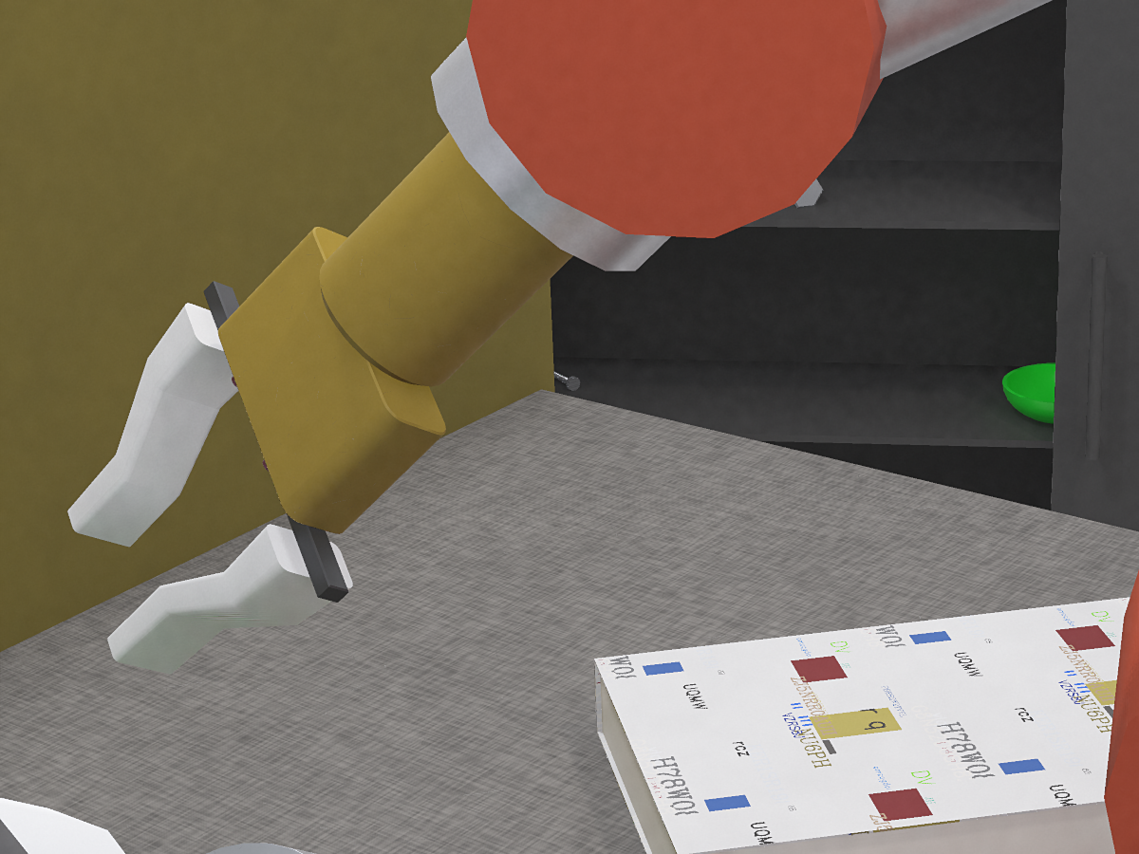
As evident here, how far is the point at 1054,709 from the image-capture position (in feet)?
3.371

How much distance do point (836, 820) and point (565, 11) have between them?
0.389 metres

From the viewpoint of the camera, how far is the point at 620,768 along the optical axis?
3.471 ft

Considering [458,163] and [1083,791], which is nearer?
[458,163]

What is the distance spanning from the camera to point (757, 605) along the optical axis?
1205 millimetres

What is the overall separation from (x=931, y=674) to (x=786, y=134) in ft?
1.430

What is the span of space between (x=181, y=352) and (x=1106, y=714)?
41.1cm

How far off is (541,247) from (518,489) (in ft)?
2.011

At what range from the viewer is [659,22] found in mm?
667

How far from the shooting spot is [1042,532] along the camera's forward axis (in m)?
1.268

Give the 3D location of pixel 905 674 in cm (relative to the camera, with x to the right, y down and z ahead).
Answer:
(13.5, 10.0, 106.0)

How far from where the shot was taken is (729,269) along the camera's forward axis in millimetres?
2229

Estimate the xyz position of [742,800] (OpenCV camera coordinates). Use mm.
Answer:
(64, 138, 971)

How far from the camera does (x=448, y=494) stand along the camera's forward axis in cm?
134.0

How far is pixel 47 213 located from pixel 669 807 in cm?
40.4

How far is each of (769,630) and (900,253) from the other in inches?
41.86

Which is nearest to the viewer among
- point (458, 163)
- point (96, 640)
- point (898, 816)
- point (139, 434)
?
point (458, 163)

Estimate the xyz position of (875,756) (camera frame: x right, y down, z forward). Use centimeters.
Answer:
(11.6, 12.5, 99.8)

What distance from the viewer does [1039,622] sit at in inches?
43.27

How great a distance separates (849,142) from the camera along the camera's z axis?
2.172 meters

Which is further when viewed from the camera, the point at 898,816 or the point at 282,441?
the point at 898,816

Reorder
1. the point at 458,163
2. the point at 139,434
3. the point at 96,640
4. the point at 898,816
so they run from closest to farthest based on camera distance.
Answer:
the point at 458,163
the point at 139,434
the point at 898,816
the point at 96,640
